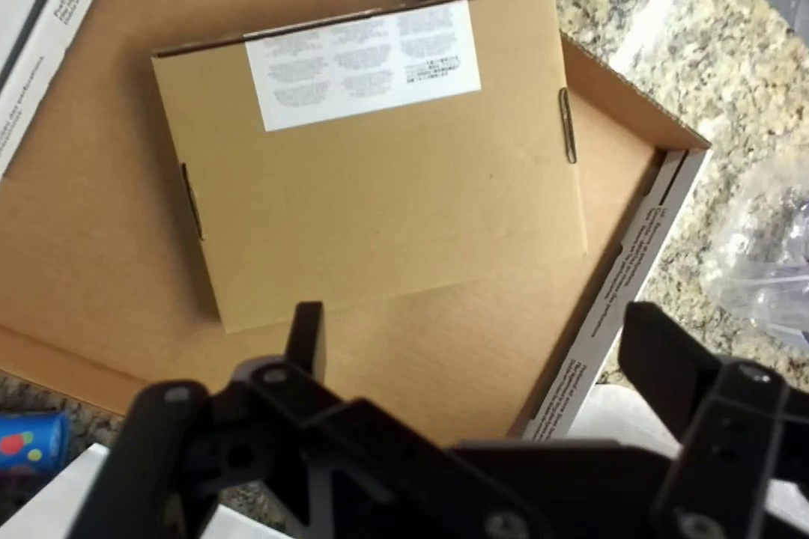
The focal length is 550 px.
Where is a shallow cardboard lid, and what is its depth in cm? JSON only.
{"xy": [379, 204], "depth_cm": 32.6}
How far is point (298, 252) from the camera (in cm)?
32.6
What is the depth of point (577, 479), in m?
0.09
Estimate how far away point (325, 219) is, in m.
0.33
